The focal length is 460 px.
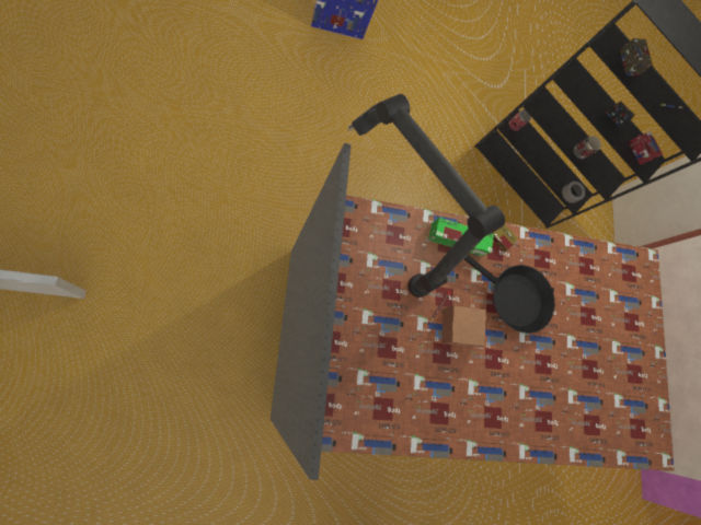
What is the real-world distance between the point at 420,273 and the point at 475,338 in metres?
0.274

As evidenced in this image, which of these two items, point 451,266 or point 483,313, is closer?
point 451,266

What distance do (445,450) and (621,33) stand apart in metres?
1.881

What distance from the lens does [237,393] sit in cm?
221.6

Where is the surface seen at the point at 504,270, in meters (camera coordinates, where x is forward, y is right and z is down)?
(1.607, 0.534, 0.029)

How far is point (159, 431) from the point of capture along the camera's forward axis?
210.2 centimetres

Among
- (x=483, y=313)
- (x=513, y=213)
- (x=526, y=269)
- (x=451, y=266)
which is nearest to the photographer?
(x=451, y=266)

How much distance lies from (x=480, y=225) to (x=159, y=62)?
2177 mm

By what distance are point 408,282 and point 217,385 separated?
1170mm

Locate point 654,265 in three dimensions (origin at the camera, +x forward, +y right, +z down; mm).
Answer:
(1824, 1198, 11)

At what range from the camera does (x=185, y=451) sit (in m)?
2.111

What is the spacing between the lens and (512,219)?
2.793 m

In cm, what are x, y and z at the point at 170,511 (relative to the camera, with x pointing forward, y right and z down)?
(204.6, -79.7, 110.2)

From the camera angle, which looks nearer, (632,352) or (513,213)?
(632,352)

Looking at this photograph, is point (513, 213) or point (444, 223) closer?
point (444, 223)

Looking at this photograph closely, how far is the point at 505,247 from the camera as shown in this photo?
1649 mm

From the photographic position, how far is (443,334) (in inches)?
60.73

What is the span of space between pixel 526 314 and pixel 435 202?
1.188 m

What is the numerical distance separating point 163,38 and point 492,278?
85.43 inches

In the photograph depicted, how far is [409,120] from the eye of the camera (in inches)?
44.70

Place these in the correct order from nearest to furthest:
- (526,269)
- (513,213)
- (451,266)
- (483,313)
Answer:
(451,266) < (483,313) < (526,269) < (513,213)

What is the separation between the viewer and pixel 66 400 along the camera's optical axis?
204.1cm

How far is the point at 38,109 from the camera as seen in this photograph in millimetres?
2276
